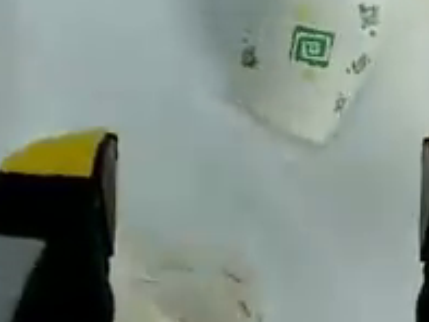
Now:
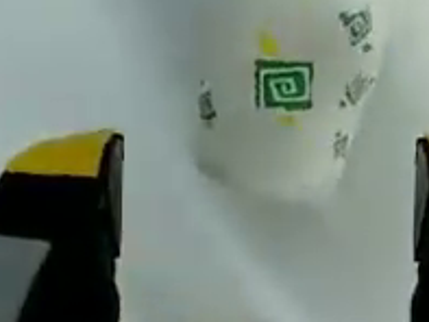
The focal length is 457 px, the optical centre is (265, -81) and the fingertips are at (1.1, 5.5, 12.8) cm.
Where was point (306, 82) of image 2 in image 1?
[327, 47]
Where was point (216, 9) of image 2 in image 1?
out of view
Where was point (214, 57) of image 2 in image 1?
[262, 19]
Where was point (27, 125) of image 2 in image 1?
[75, 65]
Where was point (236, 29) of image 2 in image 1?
[279, 0]
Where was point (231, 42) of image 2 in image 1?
[274, 10]
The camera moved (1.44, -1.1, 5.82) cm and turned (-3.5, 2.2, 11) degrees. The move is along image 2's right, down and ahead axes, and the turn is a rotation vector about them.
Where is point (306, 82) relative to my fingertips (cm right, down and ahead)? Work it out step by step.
Same point in image 1: (327, 47)
Lens distortion: small
Corrected for the turn = (327, 47) rotated by (3.5, -2.2, -11) degrees = (329, 5)
Shift in y = 5 − 82 = -77 px
Pixels from centre = 5 − (-81) = 86 px
Depth = (focal length × move down − pixels from centre × move ahead) ÷ shift = (457 × (-1.1) − 86 × 5.82) ÷ (-77) = (-502.7 − 500.52) ÷ (-77) = -1003.22 ÷ (-77) = 13.0 cm
Right of the camera ≈ 1.2 cm
Down from the camera ≈ 4.9 cm
From the fingertips = (right, down, depth) − fingertips = (1.2, 4.9, 13.0) − (1.1, 5.5, 12.8) = (0.1, -0.6, 0.2) cm
If I closed now, would that point be between the fingertips? yes
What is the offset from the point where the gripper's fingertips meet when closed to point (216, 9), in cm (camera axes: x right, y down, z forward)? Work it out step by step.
Same point in image 1: out of view, so can't triangulate
Depth ≈ 14.0 cm
Right of the camera = (x − centre x) × depth ÷ focal length = (216 − 265) × 14.0 ÷ 457 = -1.5 cm
Down from the camera = (y − centre y) × depth ÷ focal length = (9 − (-81)) × 14.0 ÷ 457 = 2.8 cm
From the fingertips = (right, down, depth) − fingertips = (-1.5, 2.8, 14.0) − (1.1, 5.5, 12.8) = (-2.6, -2.7, 1.2) cm
If I closed now, would that point be between the fingertips? no
